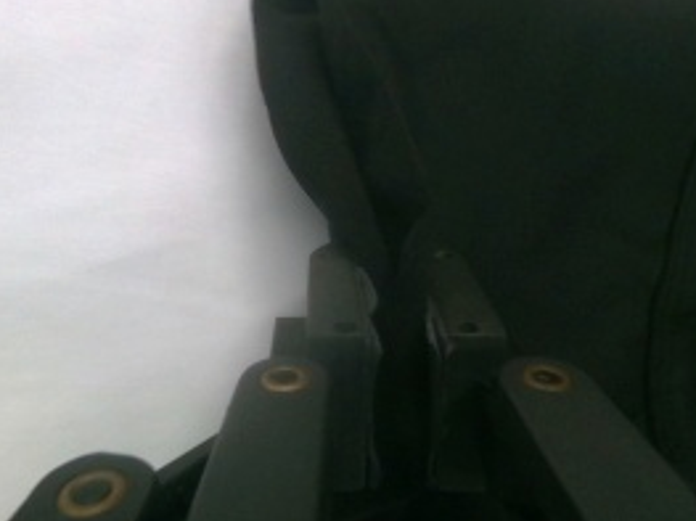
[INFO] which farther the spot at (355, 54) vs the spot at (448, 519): The spot at (355, 54)
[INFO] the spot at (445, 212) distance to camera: 12 centimetres
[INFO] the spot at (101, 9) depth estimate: 12 centimetres
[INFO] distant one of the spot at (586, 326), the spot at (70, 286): The spot at (586, 326)
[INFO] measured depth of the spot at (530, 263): 13 centimetres
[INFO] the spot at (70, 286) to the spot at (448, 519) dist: 8 centimetres
